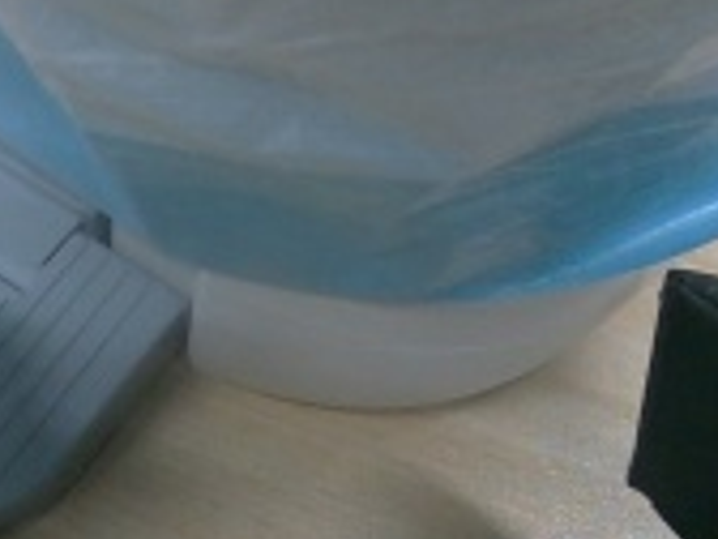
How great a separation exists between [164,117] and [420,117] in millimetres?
18

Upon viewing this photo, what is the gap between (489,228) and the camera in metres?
0.081

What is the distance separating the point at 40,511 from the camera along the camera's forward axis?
10.2 centimetres

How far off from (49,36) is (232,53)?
0.013 metres

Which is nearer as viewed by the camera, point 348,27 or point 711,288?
point 348,27

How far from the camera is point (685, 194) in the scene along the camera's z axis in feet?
0.277

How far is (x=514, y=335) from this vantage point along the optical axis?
117mm

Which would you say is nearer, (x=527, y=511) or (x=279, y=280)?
(x=279, y=280)

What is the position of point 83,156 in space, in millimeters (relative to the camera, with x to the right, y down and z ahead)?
(-20, -8, 65)

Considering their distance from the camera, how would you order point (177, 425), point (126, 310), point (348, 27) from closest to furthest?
point (348, 27)
point (126, 310)
point (177, 425)

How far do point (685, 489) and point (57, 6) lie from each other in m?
0.071

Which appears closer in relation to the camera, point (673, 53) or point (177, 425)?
point (673, 53)

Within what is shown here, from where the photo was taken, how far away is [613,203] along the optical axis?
0.083m

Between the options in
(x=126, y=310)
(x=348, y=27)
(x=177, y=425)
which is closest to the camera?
(x=348, y=27)

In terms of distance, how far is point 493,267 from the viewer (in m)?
0.087

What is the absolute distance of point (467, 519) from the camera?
122 millimetres

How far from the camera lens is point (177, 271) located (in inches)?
3.61

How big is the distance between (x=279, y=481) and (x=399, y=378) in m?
0.020

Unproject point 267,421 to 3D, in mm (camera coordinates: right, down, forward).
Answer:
(-12, 20, 122)

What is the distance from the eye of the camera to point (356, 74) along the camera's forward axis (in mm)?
61

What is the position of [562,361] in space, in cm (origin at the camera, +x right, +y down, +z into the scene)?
(2.8, 1.3, 13.9)

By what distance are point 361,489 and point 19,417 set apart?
1.92 inches

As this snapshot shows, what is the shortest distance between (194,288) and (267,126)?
0.031 metres
